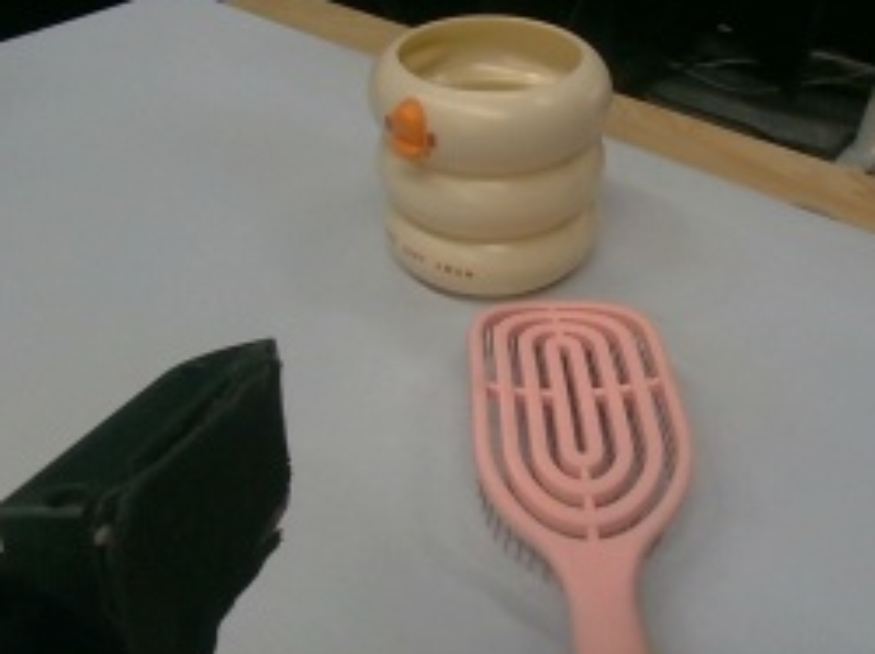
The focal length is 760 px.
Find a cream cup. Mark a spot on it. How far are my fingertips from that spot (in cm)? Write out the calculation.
Where the fingertips would meet: at (594, 382), depth ~ 11.2 cm
Cream cup: at (512, 68), depth ~ 34.5 cm
Forward = object depth - fingertip depth = 34.5 - 11.2 = 23.3 cm
Right of the fingertips ~ -1.8 cm
Down from the fingertips ~ -12.9 cm
Straight-line distance = sqrt(forward**2 + right**2 + down**2) = sqrt(23.3**2 + (-1.8)**2 + (-12.9)**2) = 26.7 cm
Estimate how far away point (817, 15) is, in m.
1.566
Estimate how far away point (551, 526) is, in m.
0.235
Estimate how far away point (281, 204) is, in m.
0.405
